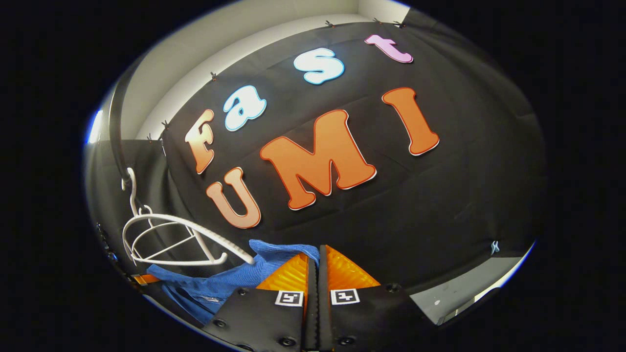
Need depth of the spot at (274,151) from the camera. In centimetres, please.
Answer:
57.1 cm
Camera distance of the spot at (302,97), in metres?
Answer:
0.523 m
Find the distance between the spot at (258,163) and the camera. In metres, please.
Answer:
0.598 m
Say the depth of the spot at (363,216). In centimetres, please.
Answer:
57.1 cm
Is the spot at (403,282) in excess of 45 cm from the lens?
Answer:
yes
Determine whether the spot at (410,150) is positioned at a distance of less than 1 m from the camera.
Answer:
yes
